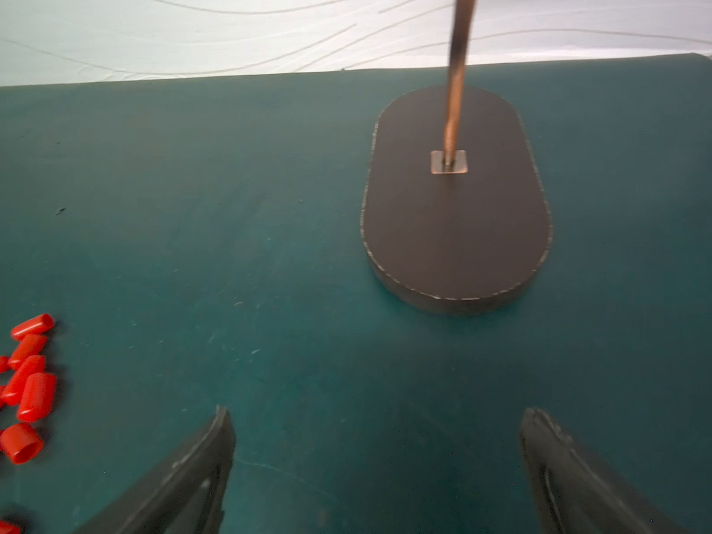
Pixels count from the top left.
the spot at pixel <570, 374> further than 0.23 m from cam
no
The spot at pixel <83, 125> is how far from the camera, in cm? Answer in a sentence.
The spot at pixel <83, 125> appears at a camera distance of 39.6 cm.
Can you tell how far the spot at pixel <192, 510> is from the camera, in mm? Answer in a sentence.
Looking through the camera, the spot at pixel <192, 510> is about 81 mm away.
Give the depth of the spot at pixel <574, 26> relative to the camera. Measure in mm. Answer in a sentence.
The estimated depth of the spot at pixel <574, 26> from the camera is 323 mm.
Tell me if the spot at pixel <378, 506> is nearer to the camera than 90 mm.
no
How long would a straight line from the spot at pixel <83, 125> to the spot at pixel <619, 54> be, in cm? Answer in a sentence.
The distance from the spot at pixel <83, 125> to the spot at pixel <619, 54> is 66.4 cm.
